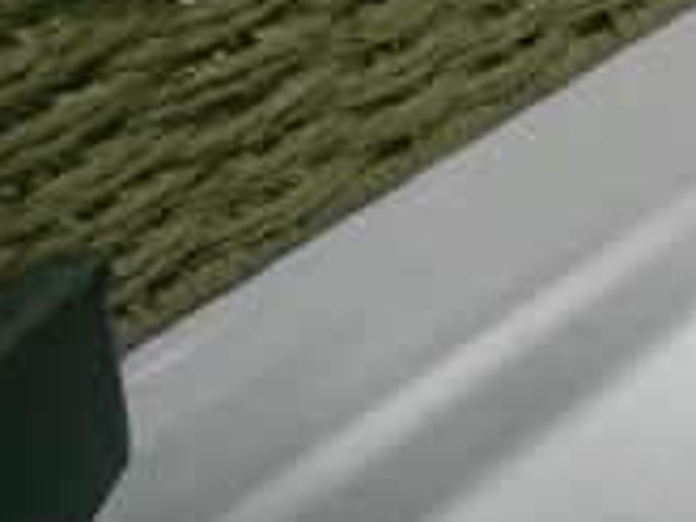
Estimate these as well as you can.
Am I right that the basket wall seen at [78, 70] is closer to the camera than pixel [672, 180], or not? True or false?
true
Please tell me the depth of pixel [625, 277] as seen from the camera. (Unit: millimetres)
162 millimetres
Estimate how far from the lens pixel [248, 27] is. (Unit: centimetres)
14.0 centimetres
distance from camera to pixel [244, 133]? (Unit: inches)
5.9 inches
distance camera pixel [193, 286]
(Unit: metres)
0.163 metres
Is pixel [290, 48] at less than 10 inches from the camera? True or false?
true
